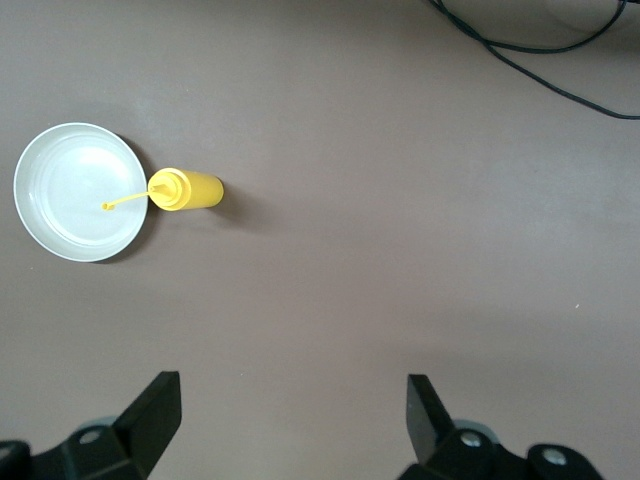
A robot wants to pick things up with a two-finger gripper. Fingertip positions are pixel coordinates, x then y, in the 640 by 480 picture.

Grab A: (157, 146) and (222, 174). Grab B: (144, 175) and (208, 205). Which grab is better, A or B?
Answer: B

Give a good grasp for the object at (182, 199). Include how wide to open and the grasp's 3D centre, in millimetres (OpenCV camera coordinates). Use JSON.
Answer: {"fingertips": [[175, 218], [176, 160]], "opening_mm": 67, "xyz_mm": [-169, -60, 445]}

